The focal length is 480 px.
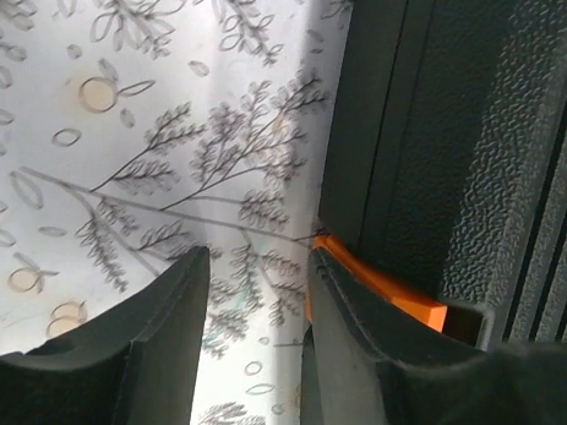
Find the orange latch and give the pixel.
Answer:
(386, 289)

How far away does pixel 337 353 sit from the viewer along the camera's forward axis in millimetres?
100

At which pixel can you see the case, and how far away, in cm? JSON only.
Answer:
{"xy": [486, 105], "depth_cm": 11.2}

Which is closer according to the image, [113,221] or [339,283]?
[339,283]

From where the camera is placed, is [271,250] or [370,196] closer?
[370,196]

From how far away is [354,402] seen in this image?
83 millimetres

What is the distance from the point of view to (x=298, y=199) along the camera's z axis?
0.159 metres

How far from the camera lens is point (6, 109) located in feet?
0.367

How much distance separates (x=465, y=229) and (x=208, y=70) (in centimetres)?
8.0

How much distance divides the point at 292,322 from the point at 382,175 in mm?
71

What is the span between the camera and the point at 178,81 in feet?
0.419

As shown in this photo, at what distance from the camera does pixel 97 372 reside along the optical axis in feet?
0.176

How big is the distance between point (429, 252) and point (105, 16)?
10.2 cm

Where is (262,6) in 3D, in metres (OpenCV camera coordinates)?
(-0.006, -0.058, 0.131)

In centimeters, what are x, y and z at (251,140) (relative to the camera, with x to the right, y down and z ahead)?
(-1.0, -2.2, 14.4)

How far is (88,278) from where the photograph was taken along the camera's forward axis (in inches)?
5.35

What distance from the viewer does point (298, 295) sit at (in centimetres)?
17.4

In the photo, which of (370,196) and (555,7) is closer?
(555,7)

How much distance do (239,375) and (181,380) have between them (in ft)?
0.237
